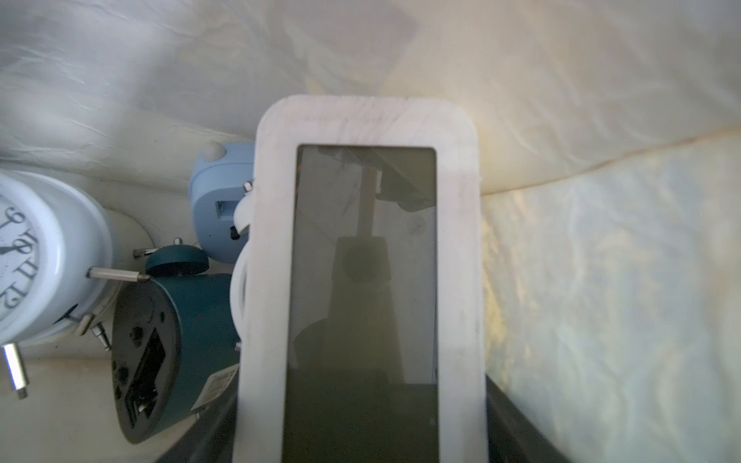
[request] So in this frame, is the teal bell clock at (172, 340) off to the right or the left of the gripper?
[reply] Left.
[request] Which direction in the image should the small light blue clock at (218, 200) move to be in line with the gripper? Say right or left.
[reply] Right.
[request] To put the teal bell clock at (172, 340) at the small light blue clock at (218, 200), which way in the frame must it move? Answer with up or down.
[reply] Up.
